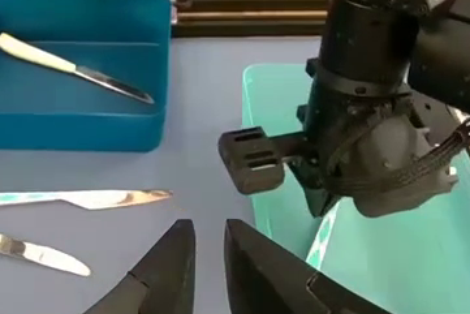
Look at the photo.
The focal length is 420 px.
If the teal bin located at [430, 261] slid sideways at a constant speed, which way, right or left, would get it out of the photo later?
Left.
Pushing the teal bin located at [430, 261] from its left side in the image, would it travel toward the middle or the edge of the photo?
The edge.
